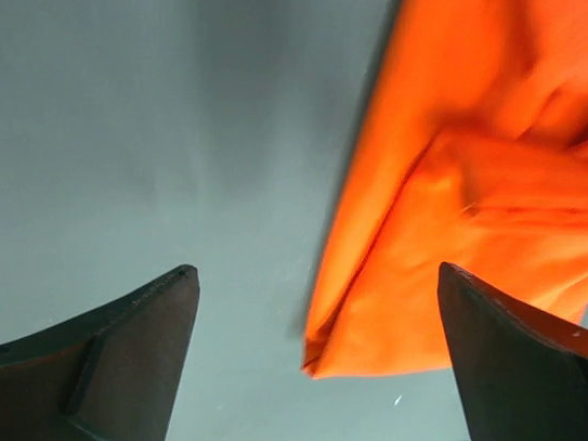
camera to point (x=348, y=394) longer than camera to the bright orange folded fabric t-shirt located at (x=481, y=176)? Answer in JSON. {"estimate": true}
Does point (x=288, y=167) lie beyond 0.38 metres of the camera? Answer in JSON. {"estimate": false}
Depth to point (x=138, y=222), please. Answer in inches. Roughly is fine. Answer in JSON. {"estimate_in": 7}
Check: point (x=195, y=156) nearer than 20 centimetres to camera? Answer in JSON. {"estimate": true}
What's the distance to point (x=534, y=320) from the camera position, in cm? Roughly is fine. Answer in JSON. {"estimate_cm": 9}
